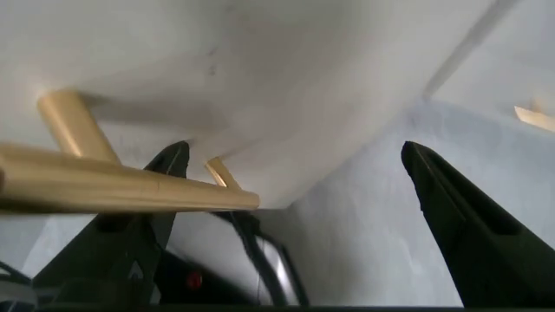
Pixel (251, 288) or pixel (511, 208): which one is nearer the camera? pixel (251, 288)
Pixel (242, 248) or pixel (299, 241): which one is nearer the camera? pixel (242, 248)
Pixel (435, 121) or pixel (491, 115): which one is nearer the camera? pixel (491, 115)
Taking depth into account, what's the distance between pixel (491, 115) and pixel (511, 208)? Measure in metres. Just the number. 0.238
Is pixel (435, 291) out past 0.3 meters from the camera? yes
